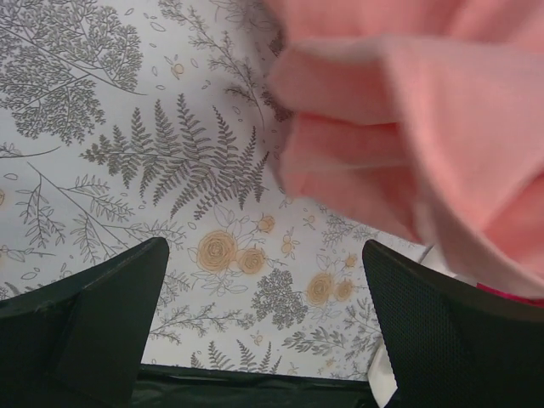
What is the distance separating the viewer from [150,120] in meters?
0.258

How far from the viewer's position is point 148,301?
0.424 feet

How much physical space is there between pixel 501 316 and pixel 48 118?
0.862 feet

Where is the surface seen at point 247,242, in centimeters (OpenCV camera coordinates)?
(-1.7, 3.5, 32.6)

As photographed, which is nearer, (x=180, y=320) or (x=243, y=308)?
(x=180, y=320)

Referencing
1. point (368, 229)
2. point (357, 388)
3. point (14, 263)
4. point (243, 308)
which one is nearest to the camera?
point (14, 263)

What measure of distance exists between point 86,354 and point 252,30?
28.3 centimetres

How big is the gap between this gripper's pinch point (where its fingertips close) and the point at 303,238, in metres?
0.219

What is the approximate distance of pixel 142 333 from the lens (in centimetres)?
12.3

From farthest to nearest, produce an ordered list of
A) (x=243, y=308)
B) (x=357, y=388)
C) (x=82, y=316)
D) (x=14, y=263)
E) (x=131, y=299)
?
(x=357, y=388)
(x=243, y=308)
(x=14, y=263)
(x=131, y=299)
(x=82, y=316)

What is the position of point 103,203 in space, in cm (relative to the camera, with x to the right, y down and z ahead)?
(-12.3, -0.3, 25.1)

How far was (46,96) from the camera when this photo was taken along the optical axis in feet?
0.722

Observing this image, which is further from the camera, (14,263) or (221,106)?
(221,106)

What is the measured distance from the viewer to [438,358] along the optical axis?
0.084m

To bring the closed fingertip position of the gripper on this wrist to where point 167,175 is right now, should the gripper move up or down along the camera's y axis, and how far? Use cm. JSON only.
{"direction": "up", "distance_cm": 4.4}

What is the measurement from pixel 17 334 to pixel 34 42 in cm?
22.3

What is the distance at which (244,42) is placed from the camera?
0.942 ft

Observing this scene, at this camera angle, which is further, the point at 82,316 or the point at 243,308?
the point at 243,308

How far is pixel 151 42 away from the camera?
0.814 ft

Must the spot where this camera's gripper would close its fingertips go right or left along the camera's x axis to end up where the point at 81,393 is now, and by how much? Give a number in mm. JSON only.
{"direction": "left", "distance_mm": 45}

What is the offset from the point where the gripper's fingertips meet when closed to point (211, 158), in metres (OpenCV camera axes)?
(-0.046, -0.060, 0.141)

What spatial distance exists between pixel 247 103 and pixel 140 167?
0.361ft

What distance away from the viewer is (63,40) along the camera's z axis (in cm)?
21.9

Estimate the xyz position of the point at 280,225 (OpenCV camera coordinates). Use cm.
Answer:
(1.6, 1.9, 34.4)

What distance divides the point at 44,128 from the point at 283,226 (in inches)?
8.68

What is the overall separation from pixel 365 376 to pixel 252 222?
313mm

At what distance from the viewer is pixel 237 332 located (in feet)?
1.113
